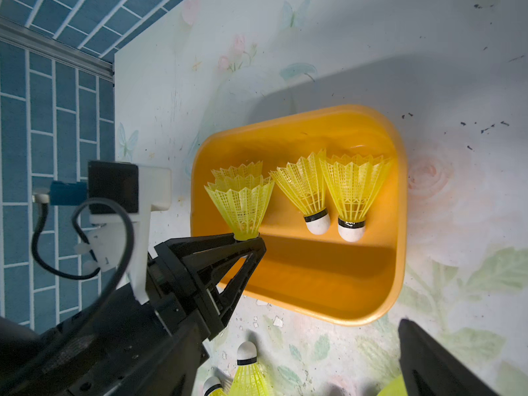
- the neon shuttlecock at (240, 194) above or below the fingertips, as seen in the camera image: Above
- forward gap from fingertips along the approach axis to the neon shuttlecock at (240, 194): 12 centimetres
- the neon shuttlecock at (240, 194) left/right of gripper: Left
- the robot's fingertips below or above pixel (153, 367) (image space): Above
